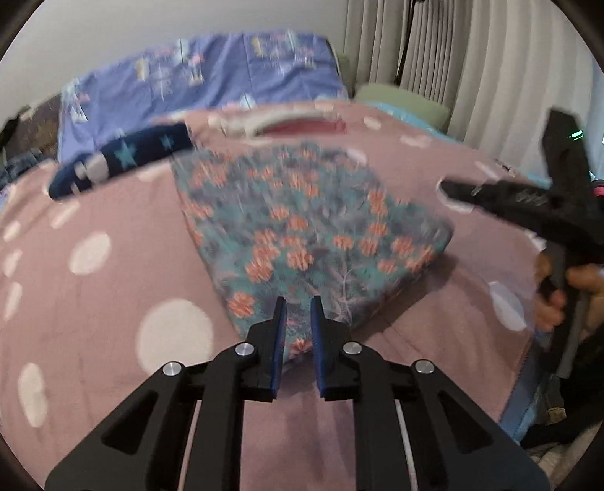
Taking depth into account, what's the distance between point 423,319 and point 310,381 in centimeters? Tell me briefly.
roughly 11.1cm
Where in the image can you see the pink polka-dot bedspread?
110,286
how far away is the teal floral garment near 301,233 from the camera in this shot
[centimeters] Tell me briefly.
I'd say 22.2cm.
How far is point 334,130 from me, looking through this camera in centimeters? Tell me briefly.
Looks like 47.6cm.
